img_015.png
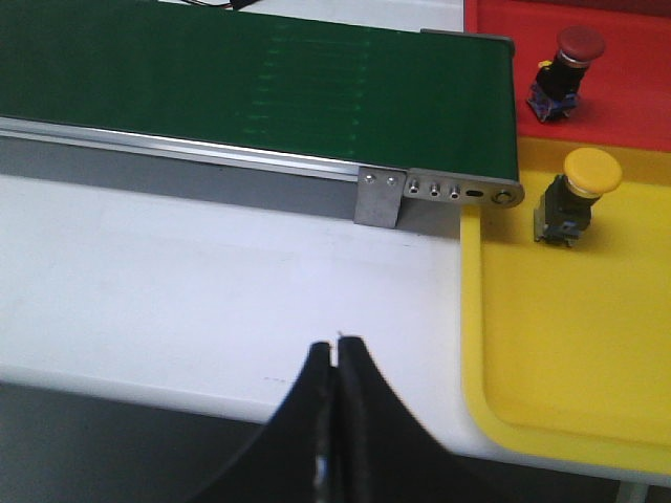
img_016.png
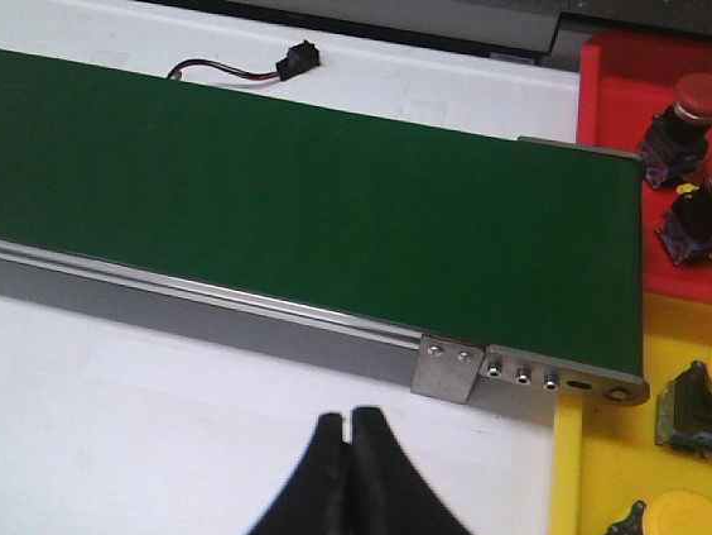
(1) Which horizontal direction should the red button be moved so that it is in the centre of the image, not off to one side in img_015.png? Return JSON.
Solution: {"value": "left"}
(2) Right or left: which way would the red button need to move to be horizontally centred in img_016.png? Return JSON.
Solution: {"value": "left"}
